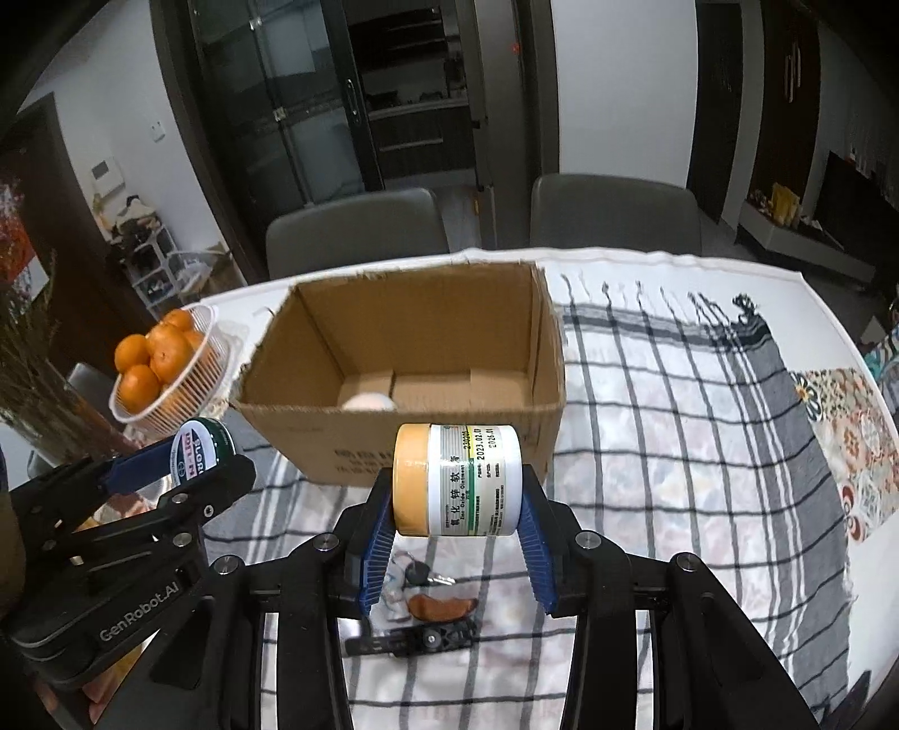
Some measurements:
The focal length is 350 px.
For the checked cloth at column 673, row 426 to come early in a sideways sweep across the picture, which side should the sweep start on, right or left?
right
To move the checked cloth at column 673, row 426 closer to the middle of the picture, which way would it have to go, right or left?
left
